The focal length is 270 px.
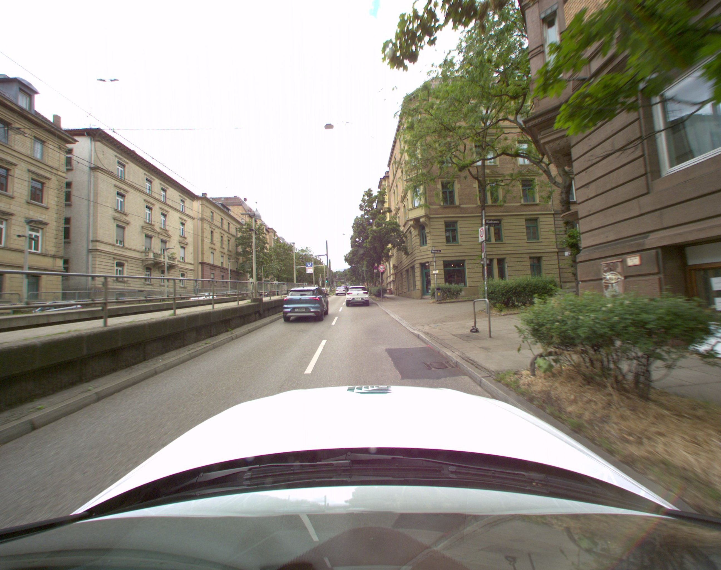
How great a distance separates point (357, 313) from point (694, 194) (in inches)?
492

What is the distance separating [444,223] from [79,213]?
108 ft

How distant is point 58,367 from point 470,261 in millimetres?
23399

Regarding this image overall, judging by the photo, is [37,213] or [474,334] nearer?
[474,334]

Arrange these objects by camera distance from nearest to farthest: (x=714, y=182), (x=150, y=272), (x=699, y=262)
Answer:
(x=714, y=182) < (x=699, y=262) < (x=150, y=272)

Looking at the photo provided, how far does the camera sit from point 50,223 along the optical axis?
2062 centimetres

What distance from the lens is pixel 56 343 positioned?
145 inches

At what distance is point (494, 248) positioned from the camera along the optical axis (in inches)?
908

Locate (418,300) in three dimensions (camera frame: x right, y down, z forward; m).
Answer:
(4.36, 1.37, 22.10)

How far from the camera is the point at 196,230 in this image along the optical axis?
1648 inches

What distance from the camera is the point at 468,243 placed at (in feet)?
75.5

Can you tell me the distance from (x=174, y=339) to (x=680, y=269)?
10.3m

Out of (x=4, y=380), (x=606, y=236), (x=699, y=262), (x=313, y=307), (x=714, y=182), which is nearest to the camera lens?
(x=4, y=380)

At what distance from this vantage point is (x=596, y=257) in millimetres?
6234

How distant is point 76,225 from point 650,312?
1435 inches

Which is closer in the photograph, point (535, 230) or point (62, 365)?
point (62, 365)

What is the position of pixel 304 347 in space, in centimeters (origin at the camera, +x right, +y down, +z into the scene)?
(-156, 162, 690)

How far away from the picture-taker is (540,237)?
2350 centimetres

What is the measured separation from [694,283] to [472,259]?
17.8 meters

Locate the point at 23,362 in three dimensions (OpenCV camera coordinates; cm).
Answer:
(-417, 95, 329)

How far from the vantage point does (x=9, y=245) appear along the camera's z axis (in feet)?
59.5

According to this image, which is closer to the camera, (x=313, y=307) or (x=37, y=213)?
(x=313, y=307)

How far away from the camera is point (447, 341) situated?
6.37 metres
